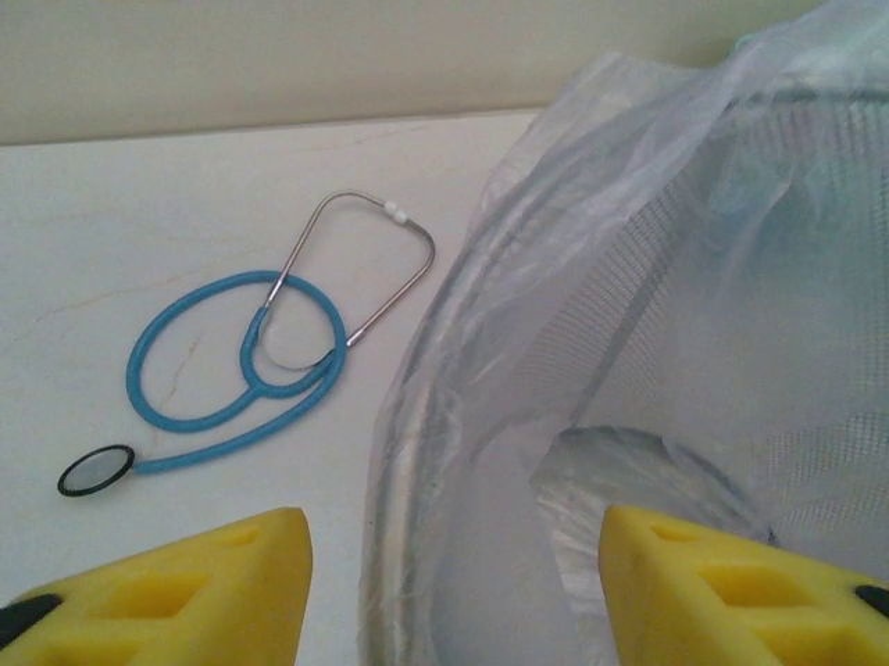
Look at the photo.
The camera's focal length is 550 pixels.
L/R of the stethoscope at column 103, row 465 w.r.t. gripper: left
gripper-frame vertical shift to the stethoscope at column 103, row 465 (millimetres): down by 165
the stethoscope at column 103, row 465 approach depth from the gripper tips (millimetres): 217
